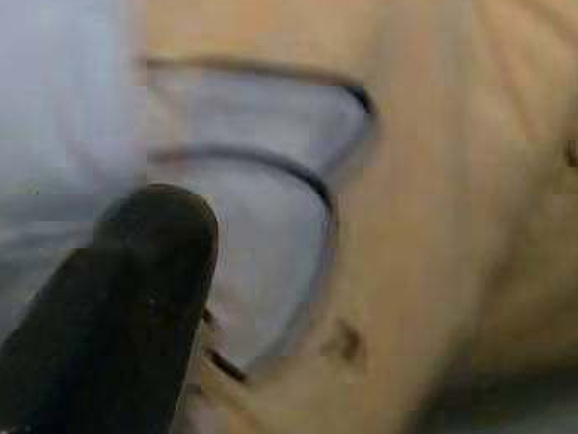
Prompt: Could you estimate how far the surface at 316,384 is from the camera? Use cm. Just the number.
Response: 36.9

Prompt: If you measured from the camera, would the surface at 136,173 or the surface at 276,379 be closer?
Response: surface at 136,173

Prompt: Find the depth of the surface at 193,254. Use cm. Just the number.
Response: 9.5

Prompt: What's the range from the camera to the surface at 10,188? Use cm. Just the number.
Response: 30.4

Prompt: Less than 90 centimeters between the lens and the surface at 445,321? Return a boolean.
Response: True

Prompt: How far does the surface at 32,93 lie from the point of view of this shot? Use cm. Just the number.
Response: 30.1

Prompt: how far between the surface at 316,384 and the surface at 32,93
Use cm. Just the number.
Response: 19.8

